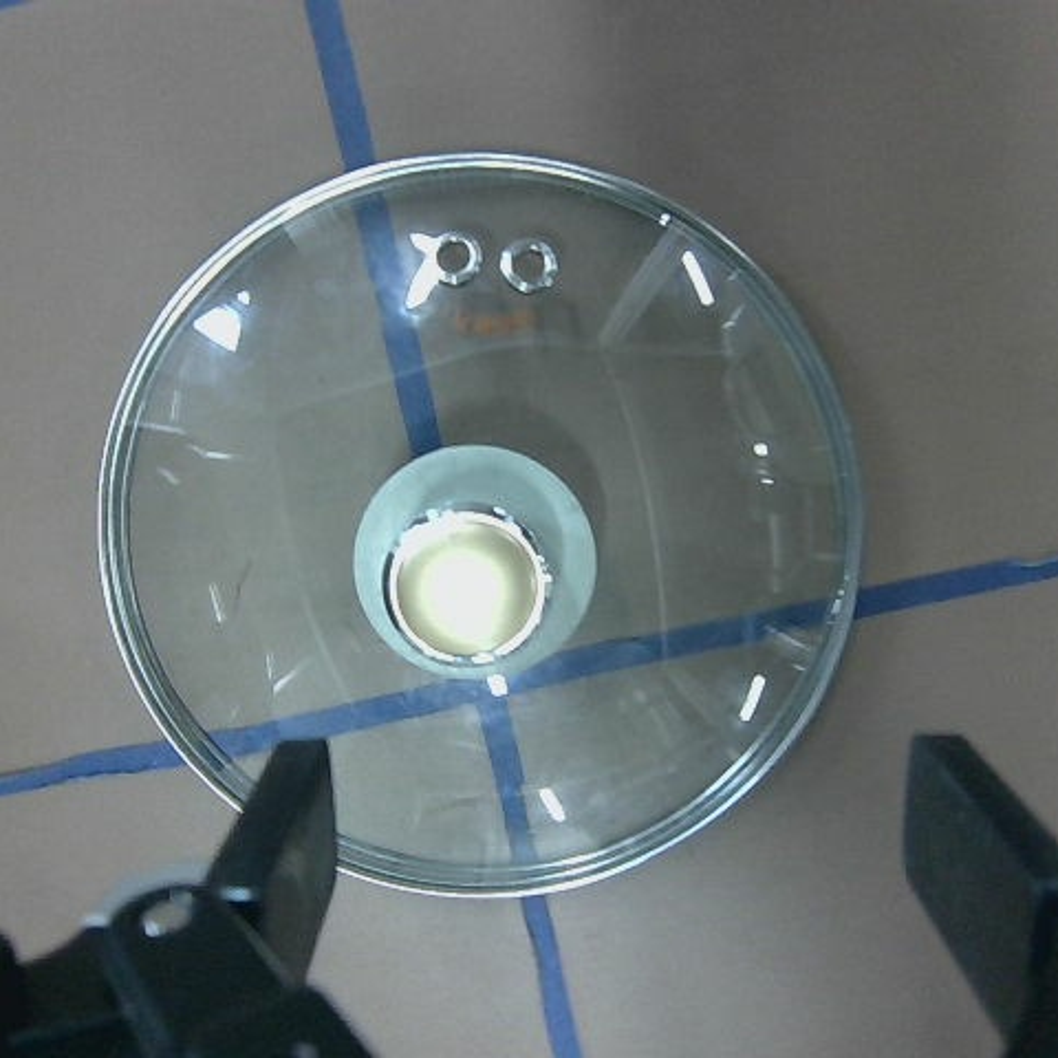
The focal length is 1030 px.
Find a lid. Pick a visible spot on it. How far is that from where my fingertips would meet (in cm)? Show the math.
Where the fingertips would meet: at (619, 776), depth ≈ 15.9 cm
Lid: at (479, 494), depth ≈ 28.8 cm
Ahead = object depth - fingertip depth = 28.8 - 15.9 = 12.9 cm
Right of the fingertips ≈ -3.0 cm
Down from the fingertips ≈ -4.7 cm
Total distance = √(ahead² + right² + down²) = √(12.9² + (-3.0)² + (-4.7)²) = 14.1 cm
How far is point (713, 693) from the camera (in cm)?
33.1
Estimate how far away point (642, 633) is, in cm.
32.7
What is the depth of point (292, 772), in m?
0.13
